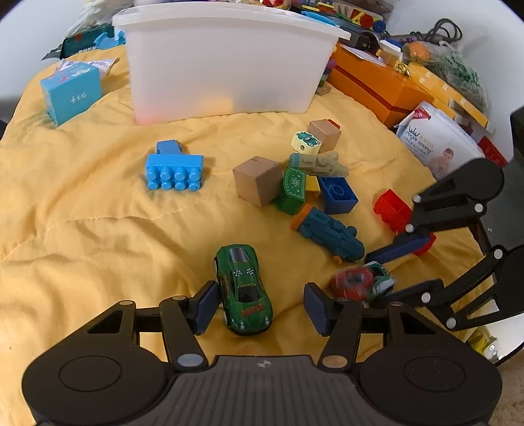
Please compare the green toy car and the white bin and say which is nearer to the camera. The green toy car.
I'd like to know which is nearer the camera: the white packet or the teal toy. The teal toy.
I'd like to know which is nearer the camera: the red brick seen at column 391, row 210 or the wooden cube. The wooden cube.
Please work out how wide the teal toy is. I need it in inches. About 1.0 inches.
